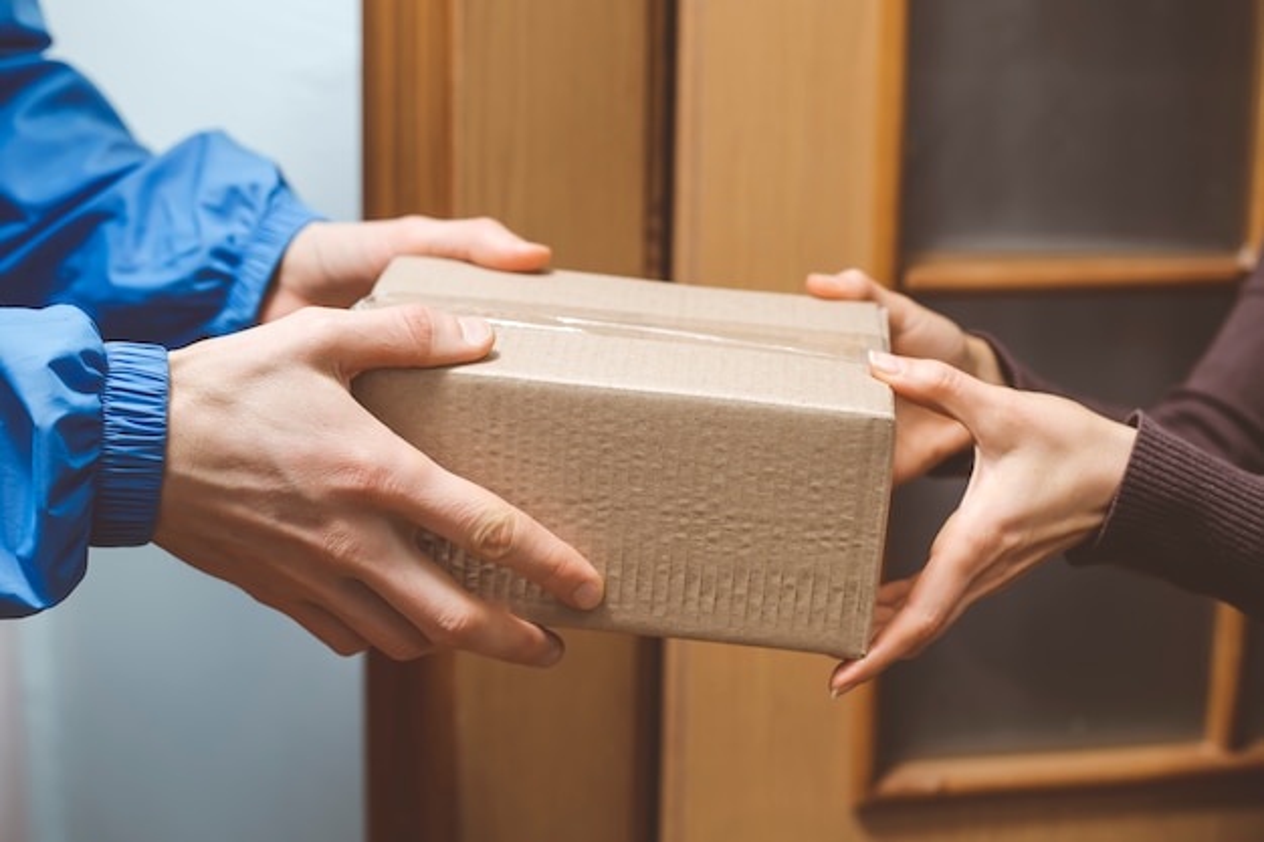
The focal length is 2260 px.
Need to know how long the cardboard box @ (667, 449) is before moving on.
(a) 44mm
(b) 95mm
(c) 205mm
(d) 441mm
c
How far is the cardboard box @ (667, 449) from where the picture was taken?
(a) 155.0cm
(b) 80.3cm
b
